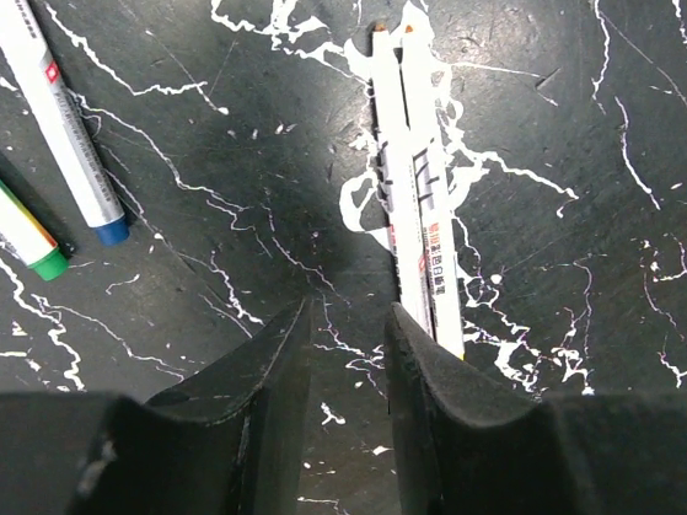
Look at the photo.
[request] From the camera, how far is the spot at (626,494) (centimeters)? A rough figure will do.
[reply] 3 centimeters
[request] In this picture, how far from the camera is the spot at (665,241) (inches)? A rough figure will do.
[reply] 8 inches
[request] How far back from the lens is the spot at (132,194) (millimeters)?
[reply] 153 millimeters
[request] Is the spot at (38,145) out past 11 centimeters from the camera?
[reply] yep
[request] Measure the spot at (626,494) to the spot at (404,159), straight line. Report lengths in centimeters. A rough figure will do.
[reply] 13 centimeters
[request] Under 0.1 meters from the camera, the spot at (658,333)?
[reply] nope
